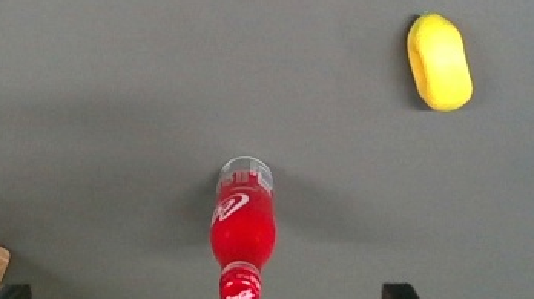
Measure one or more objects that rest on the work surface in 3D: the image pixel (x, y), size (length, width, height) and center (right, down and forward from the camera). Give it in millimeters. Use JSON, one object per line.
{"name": "yellow computer mouse", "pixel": [435, 46], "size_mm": [79, 43, 50], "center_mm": [144, -78, 516]}

